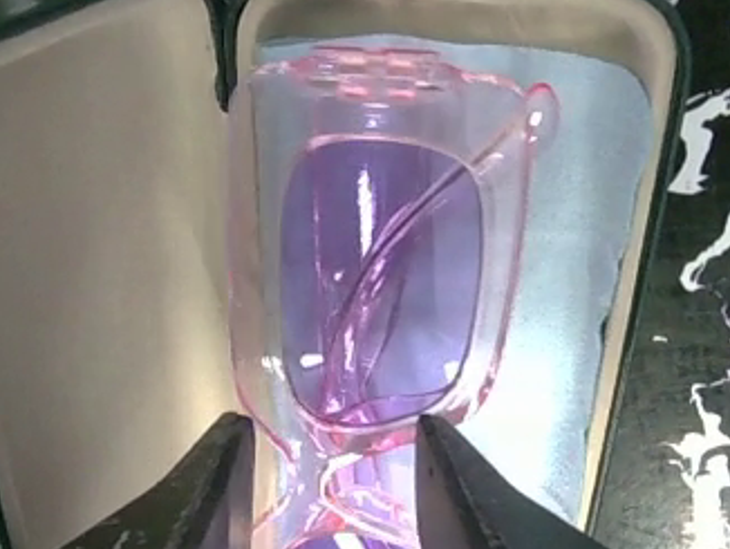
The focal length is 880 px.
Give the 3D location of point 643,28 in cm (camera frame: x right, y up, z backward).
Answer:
(4.2, 3.7, -13.6)

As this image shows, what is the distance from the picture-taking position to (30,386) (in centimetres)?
10.4

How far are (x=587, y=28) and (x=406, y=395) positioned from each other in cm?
6.5

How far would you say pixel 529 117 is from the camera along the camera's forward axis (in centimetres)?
14.5

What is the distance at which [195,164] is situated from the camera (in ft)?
0.463

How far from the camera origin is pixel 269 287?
14.5cm

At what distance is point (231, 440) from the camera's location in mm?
128

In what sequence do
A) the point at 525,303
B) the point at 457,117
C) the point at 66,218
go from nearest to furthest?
the point at 66,218 → the point at 457,117 → the point at 525,303

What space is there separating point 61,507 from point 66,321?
0.082 feet

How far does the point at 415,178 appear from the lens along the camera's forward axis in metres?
0.136

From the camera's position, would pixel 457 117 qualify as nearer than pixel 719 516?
Yes

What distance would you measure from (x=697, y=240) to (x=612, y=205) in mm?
16

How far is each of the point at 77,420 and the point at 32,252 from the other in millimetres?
25

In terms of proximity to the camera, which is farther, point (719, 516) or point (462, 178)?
point (719, 516)

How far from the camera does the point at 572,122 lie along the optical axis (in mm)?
145

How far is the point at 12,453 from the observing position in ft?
0.331

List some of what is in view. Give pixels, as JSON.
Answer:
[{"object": "open green glasses case", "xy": [70, 198]}]

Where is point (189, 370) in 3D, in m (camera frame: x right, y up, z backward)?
(-0.030, -0.017, -0.149)
